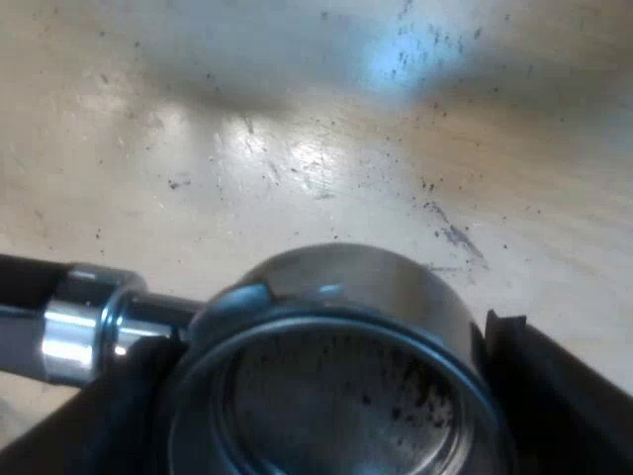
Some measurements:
* **the point at [192, 291] camera depth:** 31.0cm
* **the point at [294, 140] camera depth:** 26.6cm
* **the point at [167, 364] camera depth:** 10.0cm
* **the point at [318, 34] camera depth:** 24.8cm
* **the point at [536, 346] camera depth:** 9.5cm
